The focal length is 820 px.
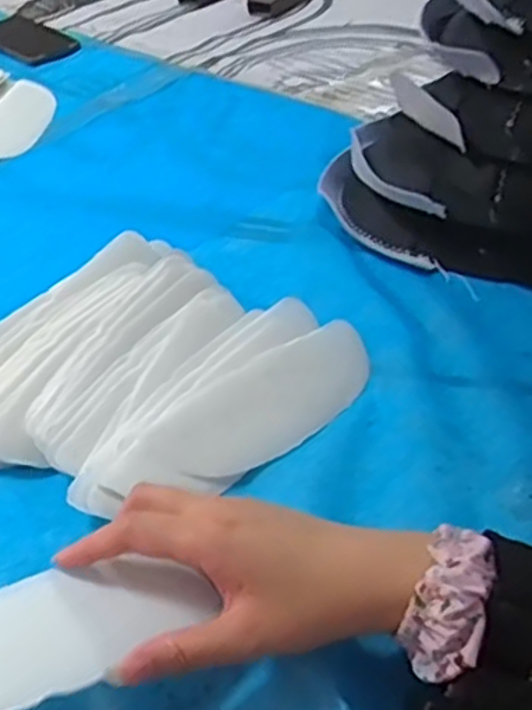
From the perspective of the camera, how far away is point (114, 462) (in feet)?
1.504

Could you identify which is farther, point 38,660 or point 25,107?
point 25,107

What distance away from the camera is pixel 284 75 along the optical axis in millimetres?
894

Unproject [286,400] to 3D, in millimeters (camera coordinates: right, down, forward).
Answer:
(12, 28, 517)

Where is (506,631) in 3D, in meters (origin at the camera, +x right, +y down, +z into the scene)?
(0.097, 0.113, 0.345)

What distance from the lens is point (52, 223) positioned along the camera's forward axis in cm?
69.6

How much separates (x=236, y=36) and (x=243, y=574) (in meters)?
0.790

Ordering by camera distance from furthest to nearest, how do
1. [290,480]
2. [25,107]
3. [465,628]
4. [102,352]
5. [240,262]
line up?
[25,107] > [240,262] > [102,352] > [290,480] > [465,628]

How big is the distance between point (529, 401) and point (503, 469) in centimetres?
6.3

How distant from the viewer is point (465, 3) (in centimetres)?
56.0

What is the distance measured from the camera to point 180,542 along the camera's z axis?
361mm

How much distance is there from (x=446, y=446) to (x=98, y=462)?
201mm

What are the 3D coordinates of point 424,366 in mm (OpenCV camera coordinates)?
(100, 8, 544)

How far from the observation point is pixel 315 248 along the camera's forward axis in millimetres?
648

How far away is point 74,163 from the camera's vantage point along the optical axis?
0.772 m

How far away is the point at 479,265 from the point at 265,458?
0.237m

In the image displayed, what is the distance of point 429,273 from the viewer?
2.031ft

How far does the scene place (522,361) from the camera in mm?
545

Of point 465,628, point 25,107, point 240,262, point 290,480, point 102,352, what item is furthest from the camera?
point 25,107

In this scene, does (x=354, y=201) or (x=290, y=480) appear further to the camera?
(x=354, y=201)

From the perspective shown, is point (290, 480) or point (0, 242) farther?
point (0, 242)

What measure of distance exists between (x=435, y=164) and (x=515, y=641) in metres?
0.369

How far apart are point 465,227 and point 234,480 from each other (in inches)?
10.17
